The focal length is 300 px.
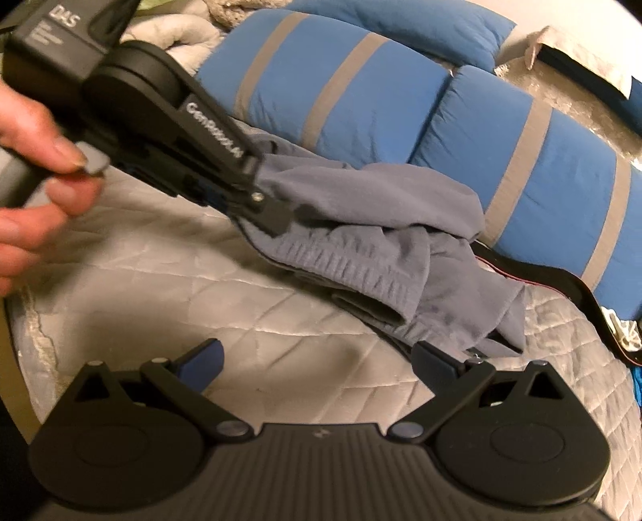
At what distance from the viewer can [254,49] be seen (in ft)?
1.864

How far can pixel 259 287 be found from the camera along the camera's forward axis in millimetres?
231

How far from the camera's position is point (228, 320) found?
0.642 feet

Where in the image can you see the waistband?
(349, 268)

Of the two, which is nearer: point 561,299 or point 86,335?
point 86,335

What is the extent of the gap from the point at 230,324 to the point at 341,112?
502 mm

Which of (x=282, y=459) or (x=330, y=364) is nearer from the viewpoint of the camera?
(x=282, y=459)

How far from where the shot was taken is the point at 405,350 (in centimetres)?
21.0

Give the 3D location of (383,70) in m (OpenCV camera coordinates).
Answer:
(0.132, -0.405, 0.504)

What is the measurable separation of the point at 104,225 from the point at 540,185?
24.20 inches

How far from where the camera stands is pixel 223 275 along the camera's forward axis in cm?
22.8

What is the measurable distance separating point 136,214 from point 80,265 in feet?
0.295

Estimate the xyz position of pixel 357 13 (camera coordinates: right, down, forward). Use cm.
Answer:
(10.0, -66.3, 55.7)

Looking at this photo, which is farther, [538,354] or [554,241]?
[554,241]

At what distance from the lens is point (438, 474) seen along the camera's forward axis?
41mm

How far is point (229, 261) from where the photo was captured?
0.243 meters

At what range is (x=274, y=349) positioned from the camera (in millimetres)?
189

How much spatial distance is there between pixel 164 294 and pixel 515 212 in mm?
515
